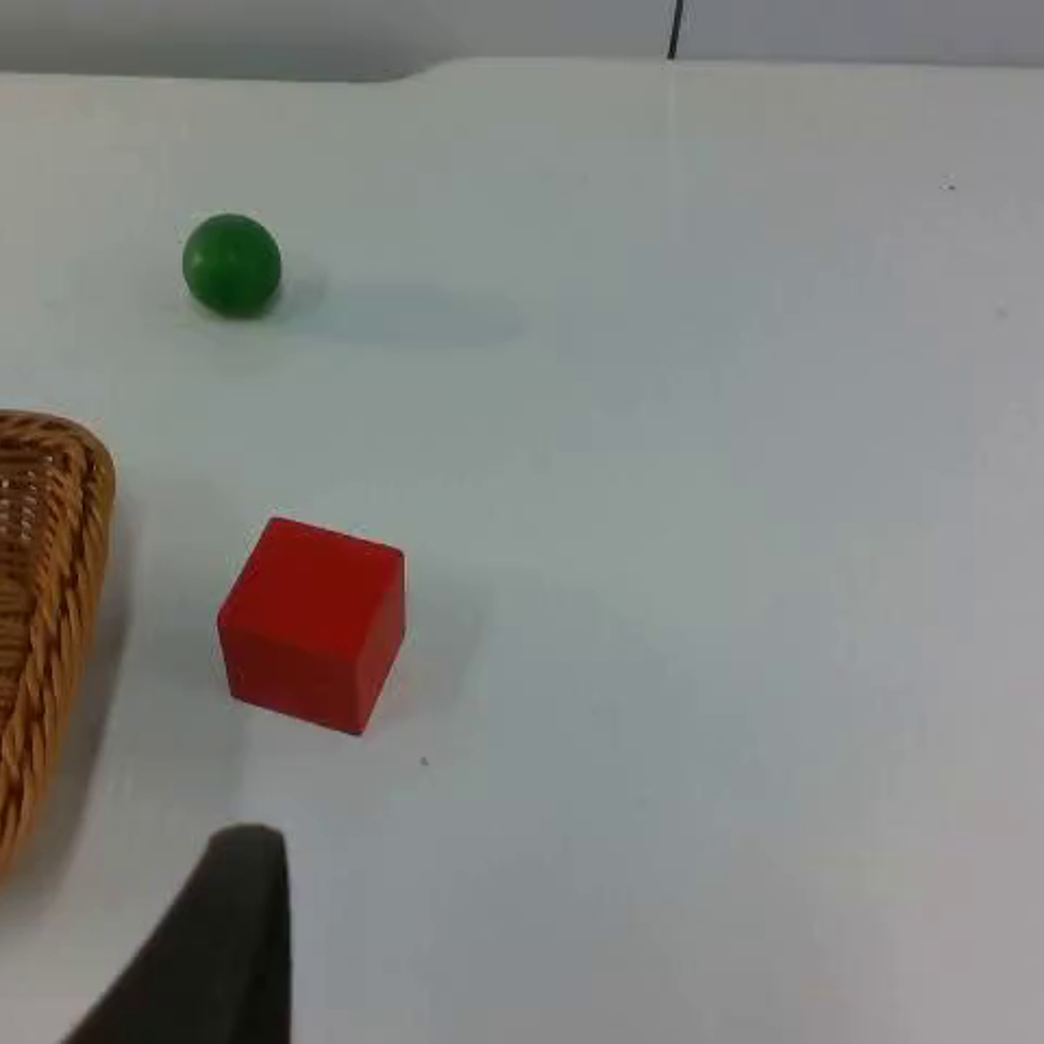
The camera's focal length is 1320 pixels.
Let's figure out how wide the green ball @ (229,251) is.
4.2 cm
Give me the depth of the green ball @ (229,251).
57.6 cm
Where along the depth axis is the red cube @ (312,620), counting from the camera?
42.8 cm
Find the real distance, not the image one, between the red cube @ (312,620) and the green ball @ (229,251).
21.7 cm
